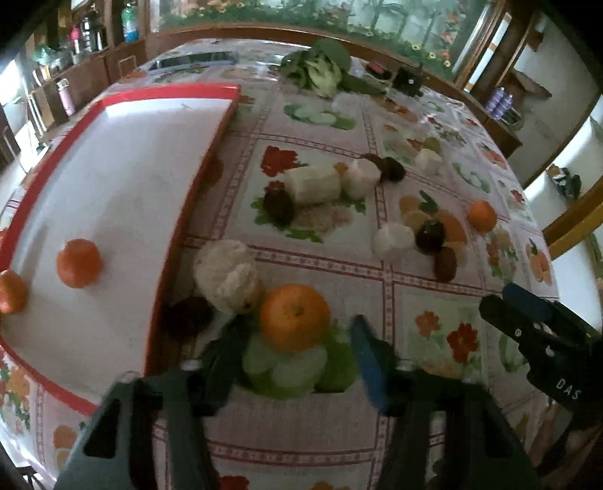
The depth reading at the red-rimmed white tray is 14 cm.
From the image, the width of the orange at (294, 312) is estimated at 3 cm.
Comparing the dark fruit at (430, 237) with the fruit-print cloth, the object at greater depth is the dark fruit.
